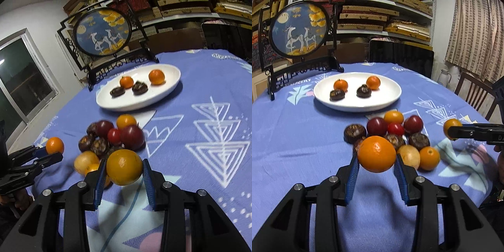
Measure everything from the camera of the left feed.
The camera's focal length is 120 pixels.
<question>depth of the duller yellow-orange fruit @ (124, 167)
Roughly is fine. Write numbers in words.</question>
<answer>Eleven centimetres</answer>
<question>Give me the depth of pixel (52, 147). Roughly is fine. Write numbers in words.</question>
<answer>Seventeen centimetres</answer>
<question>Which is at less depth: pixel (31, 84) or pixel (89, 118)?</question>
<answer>Pixel (89, 118)</answer>
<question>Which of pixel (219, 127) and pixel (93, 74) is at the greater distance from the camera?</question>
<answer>Pixel (93, 74)</answer>
